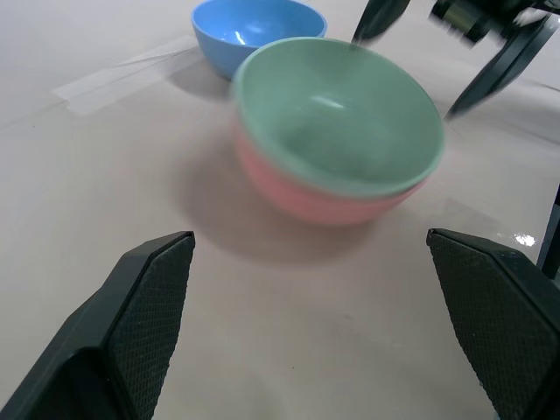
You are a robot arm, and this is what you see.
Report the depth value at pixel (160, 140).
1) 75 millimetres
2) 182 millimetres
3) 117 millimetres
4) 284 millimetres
4)
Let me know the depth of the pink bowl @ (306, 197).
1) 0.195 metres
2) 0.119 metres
1)
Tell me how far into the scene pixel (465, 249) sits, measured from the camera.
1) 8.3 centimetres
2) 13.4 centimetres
1)
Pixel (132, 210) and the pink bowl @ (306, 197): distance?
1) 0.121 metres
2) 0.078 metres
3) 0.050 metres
1)
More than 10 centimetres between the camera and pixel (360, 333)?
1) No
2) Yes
2)
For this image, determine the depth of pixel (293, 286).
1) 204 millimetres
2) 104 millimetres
1)
